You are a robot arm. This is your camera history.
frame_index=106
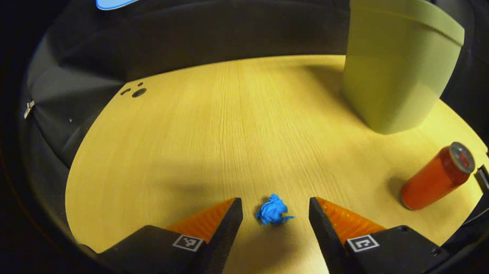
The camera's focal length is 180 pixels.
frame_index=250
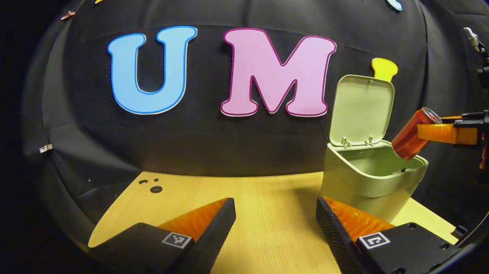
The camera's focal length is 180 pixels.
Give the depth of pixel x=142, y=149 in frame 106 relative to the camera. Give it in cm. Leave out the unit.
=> 28.7
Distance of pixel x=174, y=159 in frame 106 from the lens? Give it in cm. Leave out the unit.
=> 26.5
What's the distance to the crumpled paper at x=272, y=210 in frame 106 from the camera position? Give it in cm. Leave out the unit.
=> 17.9
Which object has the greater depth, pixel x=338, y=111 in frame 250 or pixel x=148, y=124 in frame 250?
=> pixel x=148, y=124 in frame 250
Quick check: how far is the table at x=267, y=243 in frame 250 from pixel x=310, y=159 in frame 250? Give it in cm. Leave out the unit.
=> 38.6
